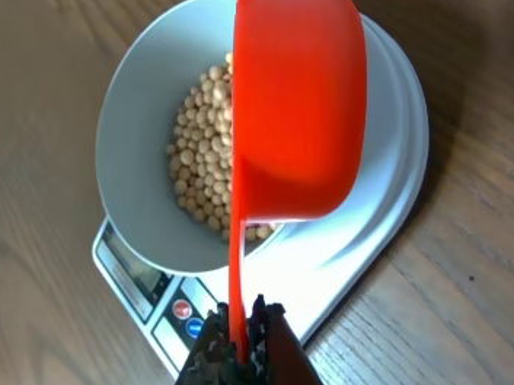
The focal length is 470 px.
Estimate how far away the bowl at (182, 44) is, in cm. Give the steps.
Actual size: about 11.4 cm
Opposite edges: (160, 268), (167, 10)
Apparent size = sqrt((167 - 160)^2 + (268 - 10)^2) = 258 px
Distance = focal length * actual size / apparent size = 470 * 11.4 / 258 = 20.8 cm
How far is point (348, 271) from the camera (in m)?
0.21
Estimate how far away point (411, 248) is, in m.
0.22
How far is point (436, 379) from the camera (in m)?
0.21
